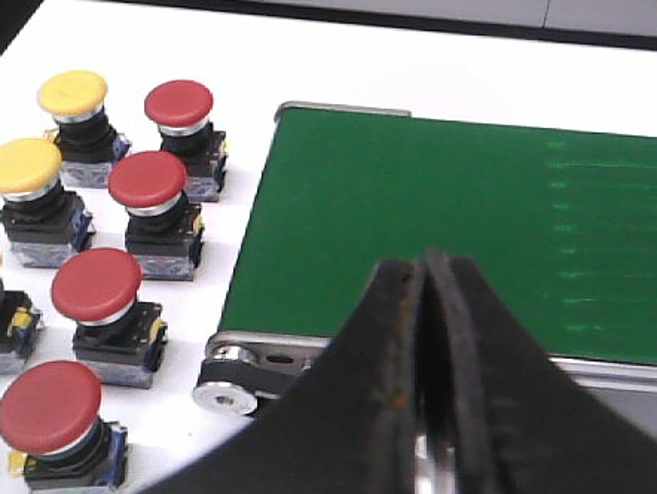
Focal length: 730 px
Would a rightward swipe starting at the yellow button at (x=24, y=164), as seen by the camera, head toward the red cap at (x=146, y=179)?
yes
If you reflected this image in a mirror held along its side edge, would the reflection show the yellow button at (x=24, y=164) to the left or right of the red cap at (x=146, y=179)?
right
